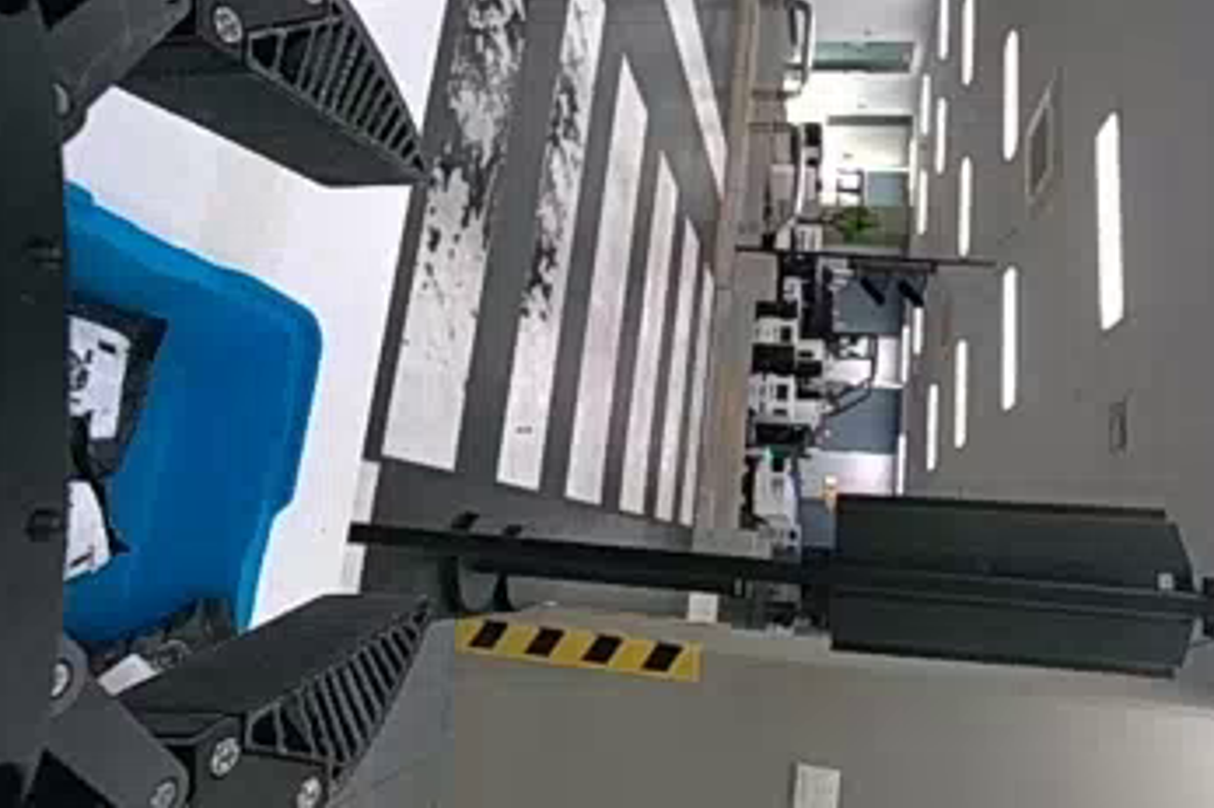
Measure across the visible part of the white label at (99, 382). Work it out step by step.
True size ≈ 5.6 cm
Endpoints: (99, 327), (99, 438)
Size in the image = 438 - 327 = 111 px
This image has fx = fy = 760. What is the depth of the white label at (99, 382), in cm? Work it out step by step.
Distance = focal length · true size / size in the image = 760 · 5.6 / 111 = 38.3 cm
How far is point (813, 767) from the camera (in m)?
2.13
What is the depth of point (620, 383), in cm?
410.7
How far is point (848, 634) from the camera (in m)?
1.62
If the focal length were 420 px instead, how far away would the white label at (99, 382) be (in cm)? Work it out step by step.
Distance = focal length · true size / size in the image = 420 · 5.6 / 111 = 21.2 cm
